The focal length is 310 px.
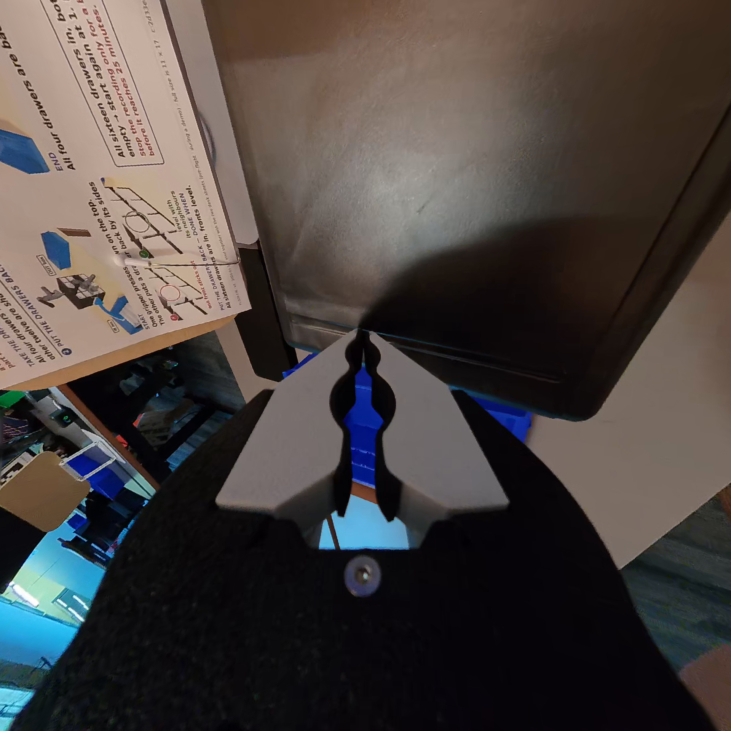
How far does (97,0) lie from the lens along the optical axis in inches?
7.38

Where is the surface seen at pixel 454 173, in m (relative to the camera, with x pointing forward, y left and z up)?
(0.098, -0.028, 0.061)

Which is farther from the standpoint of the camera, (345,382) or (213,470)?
(345,382)

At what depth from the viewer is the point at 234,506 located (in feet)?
0.211

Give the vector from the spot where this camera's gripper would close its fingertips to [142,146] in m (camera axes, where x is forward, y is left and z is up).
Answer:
(0.080, 0.169, 0.152)

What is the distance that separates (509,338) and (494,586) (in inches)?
3.74

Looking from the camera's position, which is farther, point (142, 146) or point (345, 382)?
point (142, 146)

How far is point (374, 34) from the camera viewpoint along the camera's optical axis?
86mm

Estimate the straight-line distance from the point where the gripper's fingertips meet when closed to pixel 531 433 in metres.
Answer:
0.369

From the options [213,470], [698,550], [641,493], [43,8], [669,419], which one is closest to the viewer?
[213,470]

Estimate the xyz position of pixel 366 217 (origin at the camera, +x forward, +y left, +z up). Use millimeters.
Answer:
(118, 0, 57)

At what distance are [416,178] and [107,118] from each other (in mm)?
257

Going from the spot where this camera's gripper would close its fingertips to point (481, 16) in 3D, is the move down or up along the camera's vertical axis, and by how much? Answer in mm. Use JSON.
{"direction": "up", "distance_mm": 72}

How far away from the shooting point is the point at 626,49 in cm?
7.0

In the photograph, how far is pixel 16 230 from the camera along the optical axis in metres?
0.220

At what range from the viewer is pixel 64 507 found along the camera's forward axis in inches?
56.20

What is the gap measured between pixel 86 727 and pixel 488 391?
14.3cm

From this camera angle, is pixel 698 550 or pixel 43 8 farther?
pixel 698 550

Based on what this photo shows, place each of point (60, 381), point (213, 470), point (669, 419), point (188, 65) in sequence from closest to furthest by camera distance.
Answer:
point (213, 470)
point (60, 381)
point (188, 65)
point (669, 419)

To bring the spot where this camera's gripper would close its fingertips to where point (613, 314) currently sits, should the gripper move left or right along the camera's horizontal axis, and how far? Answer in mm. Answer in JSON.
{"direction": "right", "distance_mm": 84}

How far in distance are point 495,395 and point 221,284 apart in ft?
0.938

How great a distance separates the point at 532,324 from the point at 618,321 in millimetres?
26

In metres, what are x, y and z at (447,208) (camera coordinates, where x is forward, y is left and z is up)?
(0.104, -0.028, 0.054)

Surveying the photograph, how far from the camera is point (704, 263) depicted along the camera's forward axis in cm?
24.7

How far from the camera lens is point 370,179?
0.358ft

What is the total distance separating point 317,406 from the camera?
0.090 m

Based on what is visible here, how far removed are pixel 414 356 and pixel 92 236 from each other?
0.279 metres
